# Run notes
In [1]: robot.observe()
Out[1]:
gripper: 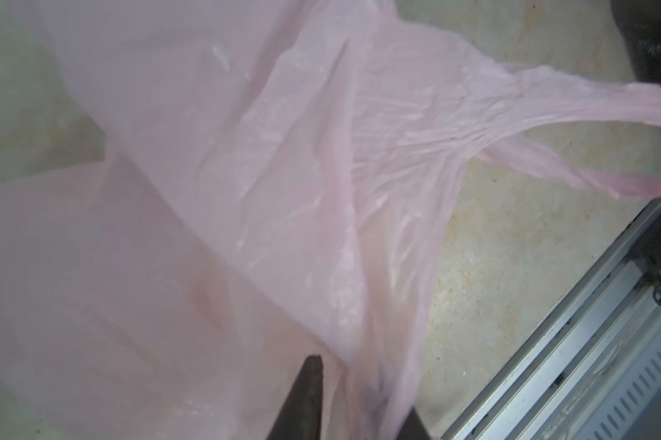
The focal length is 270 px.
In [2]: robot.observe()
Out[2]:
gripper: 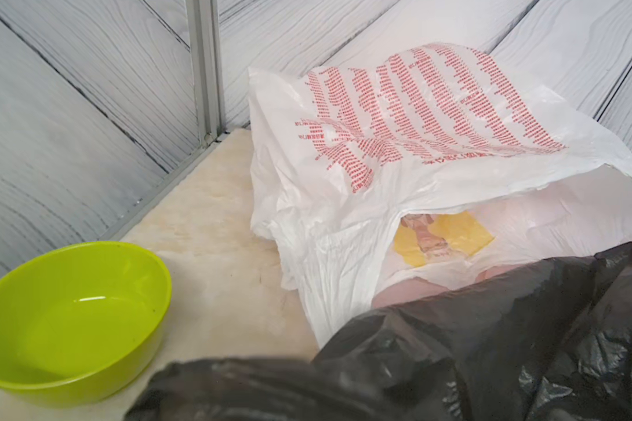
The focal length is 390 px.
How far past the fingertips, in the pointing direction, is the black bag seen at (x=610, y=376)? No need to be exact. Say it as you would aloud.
eight centimetres
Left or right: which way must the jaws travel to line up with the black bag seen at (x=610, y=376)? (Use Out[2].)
right
